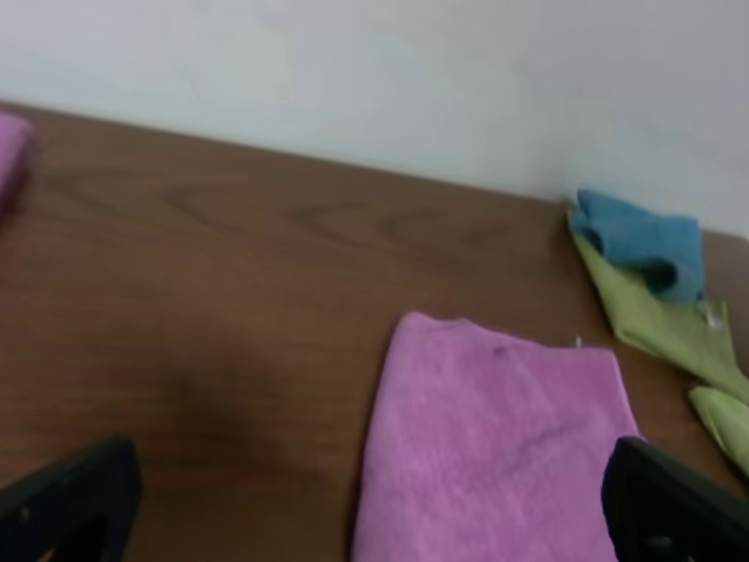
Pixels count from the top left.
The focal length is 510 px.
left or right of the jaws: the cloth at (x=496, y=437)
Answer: Looks like right.
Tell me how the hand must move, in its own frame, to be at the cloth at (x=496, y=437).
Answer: Move 3.8 inches right, 7.8 inches down and 8.6 inches forward.
